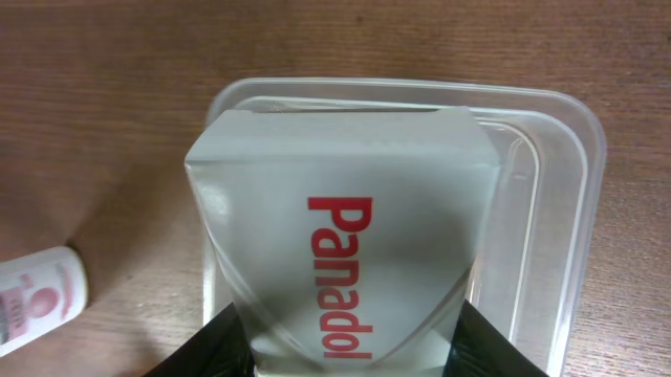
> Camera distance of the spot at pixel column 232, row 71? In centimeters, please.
22.9 centimeters
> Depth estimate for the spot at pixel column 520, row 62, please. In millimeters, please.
190 millimeters
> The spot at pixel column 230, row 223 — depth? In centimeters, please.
6.4 centimeters
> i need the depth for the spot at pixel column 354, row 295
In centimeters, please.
7.0 centimeters
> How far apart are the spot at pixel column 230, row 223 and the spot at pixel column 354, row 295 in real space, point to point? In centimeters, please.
2.9 centimeters
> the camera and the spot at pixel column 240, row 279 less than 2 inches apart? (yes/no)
no
